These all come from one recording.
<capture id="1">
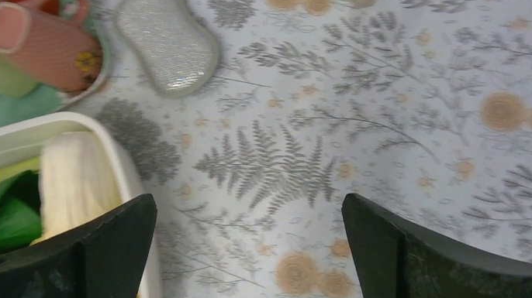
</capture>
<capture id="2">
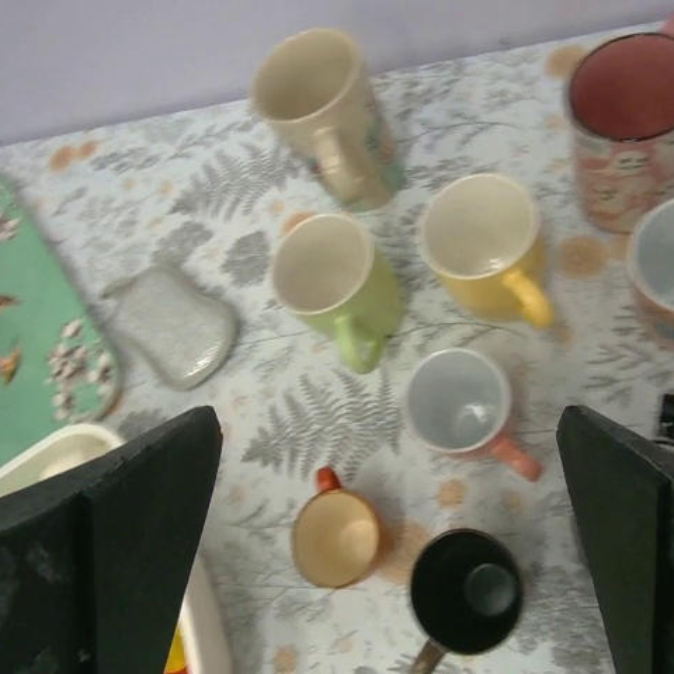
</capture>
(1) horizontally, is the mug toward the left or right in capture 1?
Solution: Left.
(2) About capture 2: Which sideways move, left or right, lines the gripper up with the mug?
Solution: Right.
